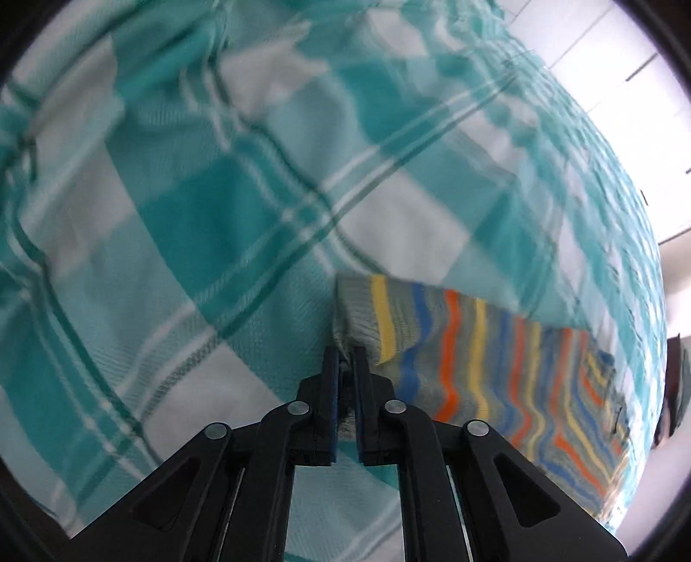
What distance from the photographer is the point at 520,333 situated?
0.18m

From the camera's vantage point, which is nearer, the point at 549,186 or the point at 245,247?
the point at 245,247

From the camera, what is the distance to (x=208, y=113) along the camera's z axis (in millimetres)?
135

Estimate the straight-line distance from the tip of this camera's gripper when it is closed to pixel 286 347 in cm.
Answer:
3.1

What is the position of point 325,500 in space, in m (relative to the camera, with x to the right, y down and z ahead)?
(-0.010, 0.129, 0.121)

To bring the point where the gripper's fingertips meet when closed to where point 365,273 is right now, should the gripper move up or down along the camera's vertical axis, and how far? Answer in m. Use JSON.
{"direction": "up", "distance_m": 0.043}

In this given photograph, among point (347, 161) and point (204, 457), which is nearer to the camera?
point (204, 457)

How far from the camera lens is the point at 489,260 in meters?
0.19

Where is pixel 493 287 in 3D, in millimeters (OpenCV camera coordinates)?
(121, 1, 189)

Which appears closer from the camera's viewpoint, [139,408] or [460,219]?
[139,408]

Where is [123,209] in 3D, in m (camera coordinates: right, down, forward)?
(-0.133, -0.046, 0.116)

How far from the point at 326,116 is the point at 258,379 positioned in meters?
0.18

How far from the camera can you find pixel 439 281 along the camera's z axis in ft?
0.58

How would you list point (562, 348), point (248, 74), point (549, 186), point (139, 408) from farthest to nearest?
point (549, 186) → point (562, 348) → point (248, 74) → point (139, 408)

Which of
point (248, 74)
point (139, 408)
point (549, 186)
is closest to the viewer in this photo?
point (139, 408)

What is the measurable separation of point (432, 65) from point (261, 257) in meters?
0.30

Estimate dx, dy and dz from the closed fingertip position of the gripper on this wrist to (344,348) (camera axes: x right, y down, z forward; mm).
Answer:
(1, -2, 6)

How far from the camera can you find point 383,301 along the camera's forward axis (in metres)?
0.15

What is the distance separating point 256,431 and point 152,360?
3.36 inches

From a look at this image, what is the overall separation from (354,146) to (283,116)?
0.06 meters

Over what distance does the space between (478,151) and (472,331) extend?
7.06 inches

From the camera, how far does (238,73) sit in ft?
0.43

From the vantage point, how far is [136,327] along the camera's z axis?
11.1cm

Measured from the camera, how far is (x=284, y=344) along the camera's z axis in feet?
0.46

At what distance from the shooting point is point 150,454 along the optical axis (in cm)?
9.5

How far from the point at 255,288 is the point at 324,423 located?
88 mm

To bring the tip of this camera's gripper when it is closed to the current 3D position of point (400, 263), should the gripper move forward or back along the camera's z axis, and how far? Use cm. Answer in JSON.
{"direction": "forward", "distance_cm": 4.2}
